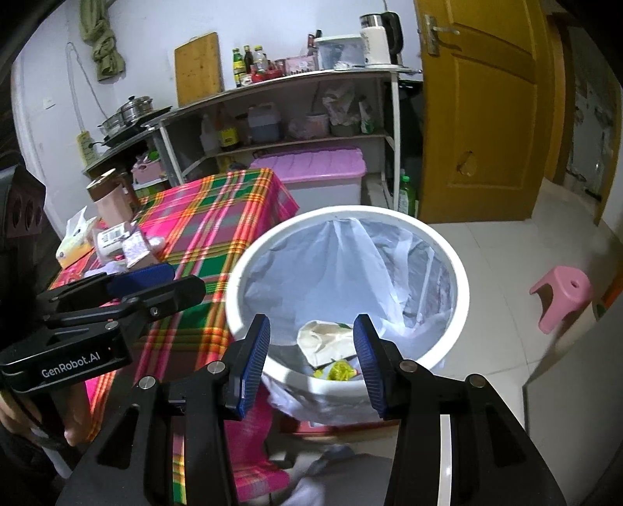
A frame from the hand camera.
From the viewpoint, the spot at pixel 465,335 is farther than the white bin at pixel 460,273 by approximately 44 centimetres.
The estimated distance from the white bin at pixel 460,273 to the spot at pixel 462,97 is 92 centimetres.
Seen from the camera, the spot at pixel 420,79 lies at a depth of 86 centimetres.
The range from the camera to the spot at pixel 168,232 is 36 centimetres.
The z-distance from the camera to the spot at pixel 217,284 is 25 centimetres.
